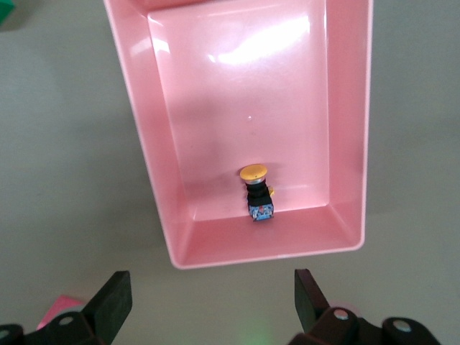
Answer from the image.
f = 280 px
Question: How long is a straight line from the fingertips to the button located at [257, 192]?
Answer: 242 millimetres

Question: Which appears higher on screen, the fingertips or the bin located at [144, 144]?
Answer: The bin located at [144, 144]

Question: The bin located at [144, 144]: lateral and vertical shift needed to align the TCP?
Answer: Left by 81 millimetres / up by 75 millimetres

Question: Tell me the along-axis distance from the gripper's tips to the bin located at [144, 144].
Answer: 144 millimetres

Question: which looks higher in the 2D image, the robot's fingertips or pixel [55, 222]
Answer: Pixel [55, 222]

